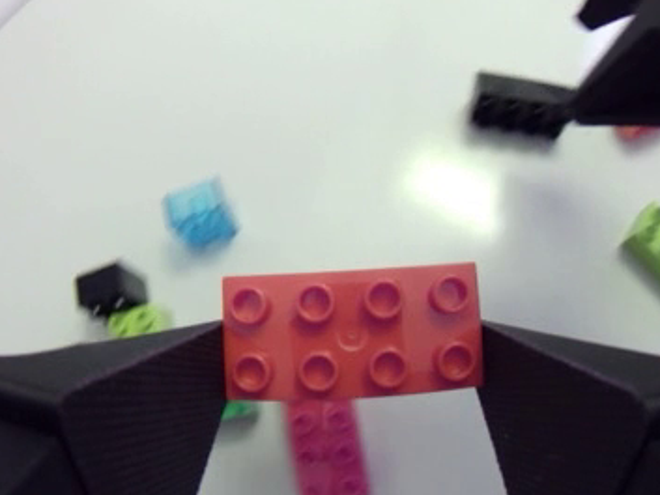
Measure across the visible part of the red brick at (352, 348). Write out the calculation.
True size ≈ 3.4 cm
Endpoints: (348, 269), (355, 396)
Size in the image = √((355 − 348)² + (396 − 269)²) = 127 px
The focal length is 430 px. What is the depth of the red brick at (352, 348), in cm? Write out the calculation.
Distance from the camera = focal length × true size ÷ size in the image = 430 × 3.4 ÷ 127 = 11.5 cm
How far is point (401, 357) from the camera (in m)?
0.105
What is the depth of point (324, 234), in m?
0.228
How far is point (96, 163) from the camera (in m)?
0.257
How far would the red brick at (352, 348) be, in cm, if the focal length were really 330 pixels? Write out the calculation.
Distance from the camera = focal length × true size ÷ size in the image = 330 × 3.4 ÷ 127 = 8.8 cm
